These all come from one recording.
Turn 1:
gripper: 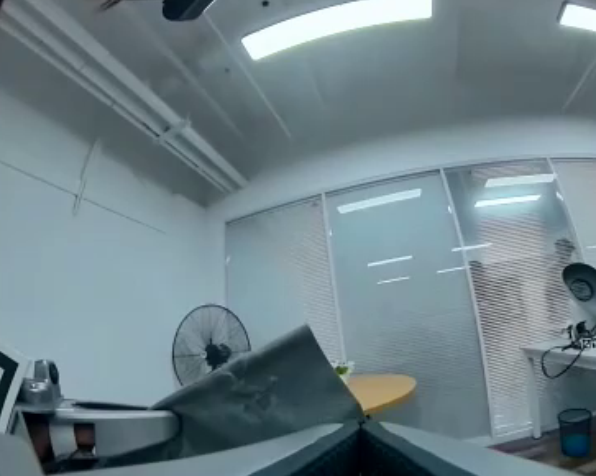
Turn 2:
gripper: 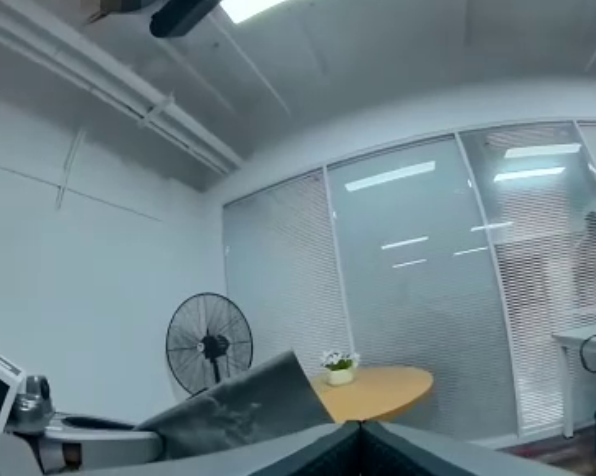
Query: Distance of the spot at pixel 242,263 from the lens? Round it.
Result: 2.3 metres
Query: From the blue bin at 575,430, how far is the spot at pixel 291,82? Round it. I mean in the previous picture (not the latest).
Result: 3.8 metres
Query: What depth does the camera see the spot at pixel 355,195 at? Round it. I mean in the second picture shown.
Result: 1.9 metres
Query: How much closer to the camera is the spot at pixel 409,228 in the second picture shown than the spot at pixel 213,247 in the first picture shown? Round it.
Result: 1.0 metres
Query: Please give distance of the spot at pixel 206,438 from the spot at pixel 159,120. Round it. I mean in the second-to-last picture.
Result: 2.3 metres
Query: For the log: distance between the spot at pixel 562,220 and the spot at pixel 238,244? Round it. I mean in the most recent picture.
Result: 2.6 metres
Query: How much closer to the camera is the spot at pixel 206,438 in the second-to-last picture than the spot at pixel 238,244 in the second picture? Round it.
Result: 2.2 metres
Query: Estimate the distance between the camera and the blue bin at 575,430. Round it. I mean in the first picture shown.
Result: 0.6 metres
